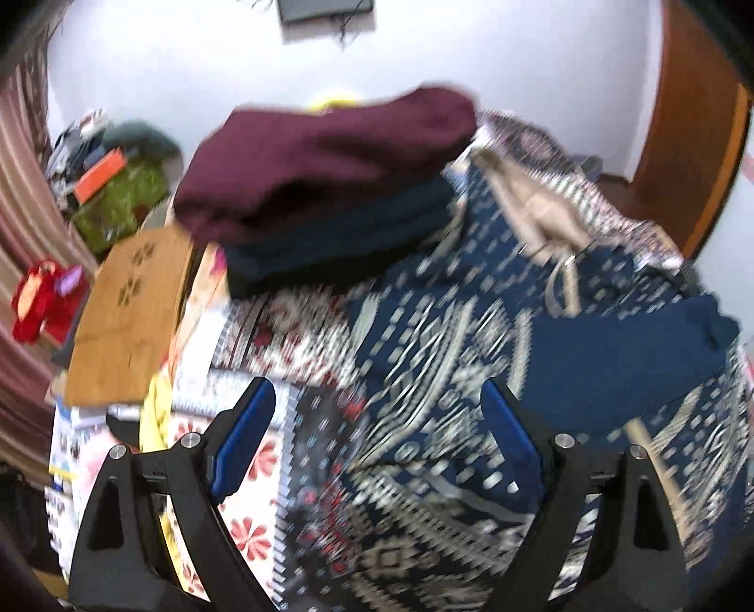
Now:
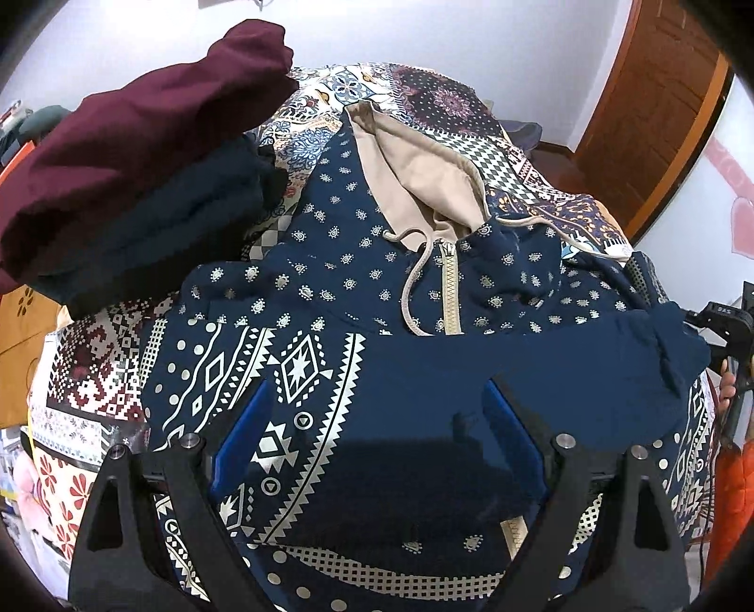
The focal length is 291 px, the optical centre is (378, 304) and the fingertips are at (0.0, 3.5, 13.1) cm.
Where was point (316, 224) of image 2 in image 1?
[479, 238]
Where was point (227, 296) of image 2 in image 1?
[428, 283]
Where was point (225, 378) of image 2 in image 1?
[438, 340]
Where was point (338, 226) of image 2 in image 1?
[494, 240]
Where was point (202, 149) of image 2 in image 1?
[433, 173]
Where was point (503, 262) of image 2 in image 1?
[601, 270]
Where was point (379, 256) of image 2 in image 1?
[523, 264]
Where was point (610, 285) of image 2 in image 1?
[669, 286]
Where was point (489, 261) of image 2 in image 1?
[593, 270]
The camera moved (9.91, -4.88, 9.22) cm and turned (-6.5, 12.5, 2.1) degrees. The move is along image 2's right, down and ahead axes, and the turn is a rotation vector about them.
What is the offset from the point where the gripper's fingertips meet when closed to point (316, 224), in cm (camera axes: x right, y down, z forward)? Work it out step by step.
Match in image 1: (479, 238)
Lens distortion: too large to triangulate
Depth ≈ 23.8 cm
Right of the camera ≈ -5.2 cm
Down from the camera ≈ -6.8 cm
From the fingertips = (right, down, depth) - fingertips = (-5.2, -6.8, 23.8) - (0.0, 3.5, 13.1) = (-5.2, -10.3, 10.7) cm
Between the fingers? no
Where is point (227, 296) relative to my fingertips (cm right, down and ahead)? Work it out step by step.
Match in image 1: (428, 283)
Lens distortion: too large to triangulate
Depth ≈ 19.7 cm
Right of the camera ≈ -11.2 cm
Down from the camera ≈ -0.6 cm
From the fingertips = (right, down, depth) - fingertips = (-11.2, -0.6, 19.7) - (0.0, 3.5, 13.1) = (-11.2, -4.1, 6.6) cm
Between the fingers? no
